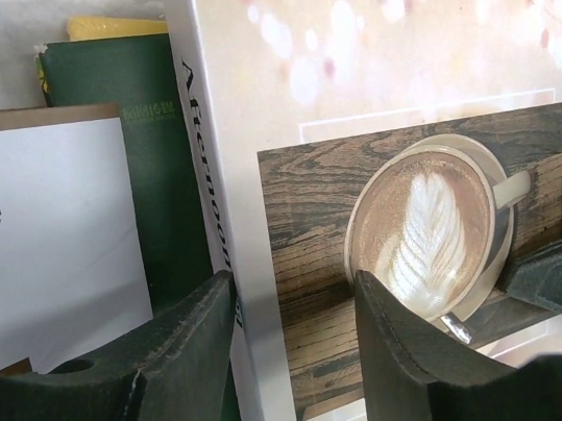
- Could you tell me how far apart pixel (97,218) and pixel (356,133) really are, in cm? Round it. Leave out the unit.
= 8
- in the picture how much farther away pixel (489,295) is than pixel (273,252)
I need it in cm. Round it. Leave out the unit.
= 4
- How far off is pixel (521,224) from whoever took this picture, in cm? Round it. Leave out the unit.
= 17
- At what distance from the camera does pixel (356,133) appear, in cm? Round it. Leave out the unit.
= 14
- Estimate the camera's range to pixel (97,218). I need it in cm. Round it. Leave out the unit.
= 14
- How far is pixel (312,400) from me, looking through this camera, in cm? Round it. Leave out the unit.
= 15
- Estimate the camera's range to pixel (285,349). I need it in cm. Round it. Leave out the unit.
= 14
